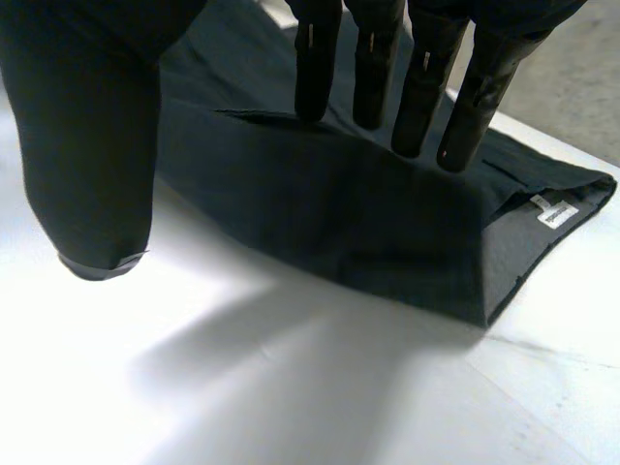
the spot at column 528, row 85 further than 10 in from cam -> Yes.
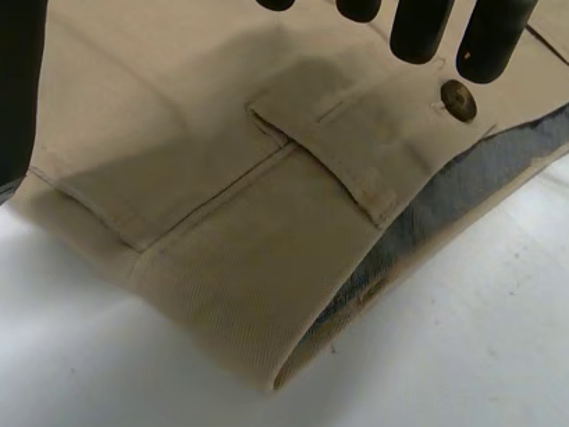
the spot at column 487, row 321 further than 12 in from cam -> No.
